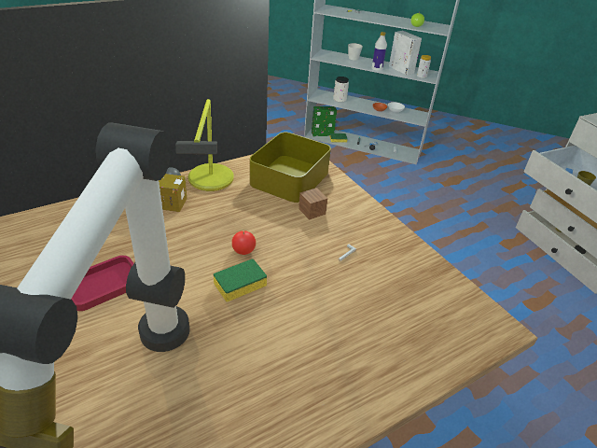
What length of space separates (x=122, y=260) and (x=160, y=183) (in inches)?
9.84

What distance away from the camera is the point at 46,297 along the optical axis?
559 millimetres

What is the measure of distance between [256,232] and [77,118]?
0.751 m

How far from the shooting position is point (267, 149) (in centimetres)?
149.6

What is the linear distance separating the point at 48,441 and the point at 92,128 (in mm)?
1229

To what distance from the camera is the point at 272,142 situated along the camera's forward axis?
4.965 feet

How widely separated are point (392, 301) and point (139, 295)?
0.568 m

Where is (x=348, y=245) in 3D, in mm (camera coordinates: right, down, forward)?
(131, 55, 1257)

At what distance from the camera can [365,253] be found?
124.8cm

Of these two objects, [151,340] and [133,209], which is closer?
[133,209]

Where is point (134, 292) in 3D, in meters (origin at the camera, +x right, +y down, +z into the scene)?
(-0.304, 0.127, 0.889)

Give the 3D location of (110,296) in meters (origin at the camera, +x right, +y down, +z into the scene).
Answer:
(-0.420, 0.162, 1.070)

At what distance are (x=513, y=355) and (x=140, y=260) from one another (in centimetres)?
80.2

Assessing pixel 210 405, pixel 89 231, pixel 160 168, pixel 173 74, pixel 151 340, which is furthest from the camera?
pixel 173 74

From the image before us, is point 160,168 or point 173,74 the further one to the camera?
point 173,74

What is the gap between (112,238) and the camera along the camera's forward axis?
1.234 metres

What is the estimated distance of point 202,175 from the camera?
145.1cm

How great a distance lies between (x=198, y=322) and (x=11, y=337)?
528 millimetres

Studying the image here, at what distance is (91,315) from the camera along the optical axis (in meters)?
1.036

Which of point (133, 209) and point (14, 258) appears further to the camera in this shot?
point (14, 258)

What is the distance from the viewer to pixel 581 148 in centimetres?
234.2

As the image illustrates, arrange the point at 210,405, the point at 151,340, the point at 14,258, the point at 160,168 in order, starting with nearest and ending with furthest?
the point at 160,168
the point at 210,405
the point at 151,340
the point at 14,258

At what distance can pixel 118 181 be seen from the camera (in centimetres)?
67.5
